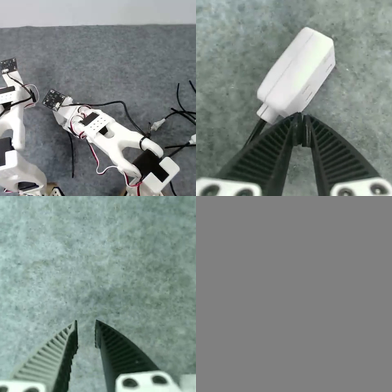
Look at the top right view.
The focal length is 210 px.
Taking its longest dimension, the white outlet block at (296, 73) measures about 0.064 m.
Measured from the camera, the white outlet block at (296, 73) is 0.121 m away.
